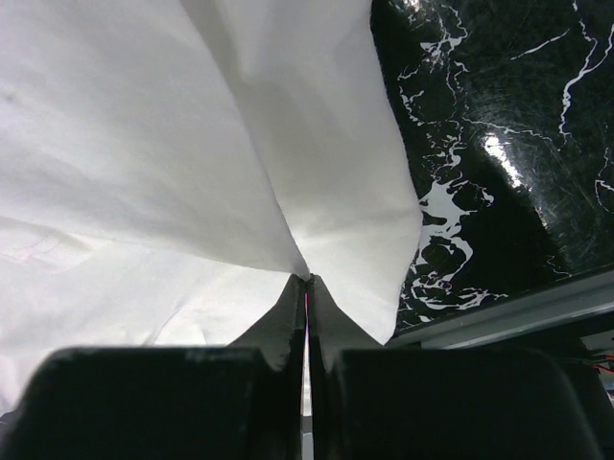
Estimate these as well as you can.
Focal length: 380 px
Pixel [570, 229] — depth? In mm, please. Return JSON. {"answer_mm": 174}
what is distance of pixel [551, 296] to the camera
In mm, please. Return JSON. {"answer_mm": 224}
Which is the closer of the two, pixel [563, 65] or pixel [160, 247]? Return JSON. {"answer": "pixel [563, 65]"}
I want to know how far pixel [329, 166] is from pixel [160, 247]. In mm, please. Return JSON. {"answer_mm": 99}
the camera and pixel [329, 166] less than 86 mm apart? Return JSON. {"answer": false}
Camera distance of pixel [319, 307]? In mm, please. Return JSON. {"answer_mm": 107}
Say the depth of pixel [305, 86]. In mm, please. Return JSON. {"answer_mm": 125}
If you measured straight from pixel [563, 65] to pixel [551, 296] with a ruler, what would you get? In mm, please. Return JSON. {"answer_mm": 154}
